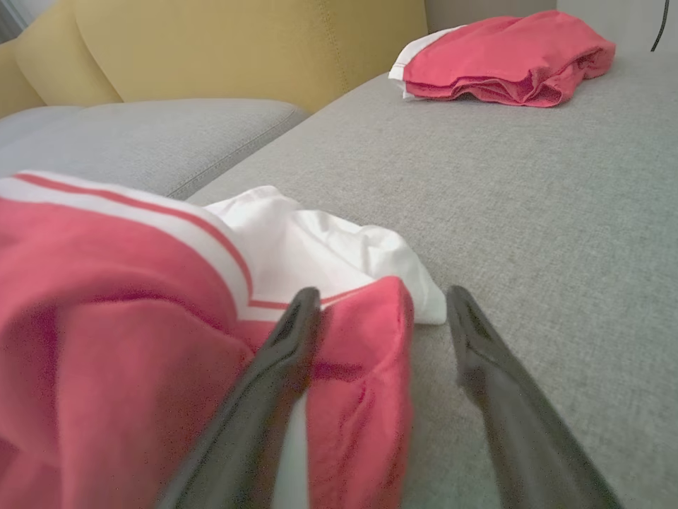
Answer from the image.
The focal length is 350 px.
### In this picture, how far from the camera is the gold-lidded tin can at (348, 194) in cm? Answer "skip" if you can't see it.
skip

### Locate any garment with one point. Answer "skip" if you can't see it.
(106, 297)

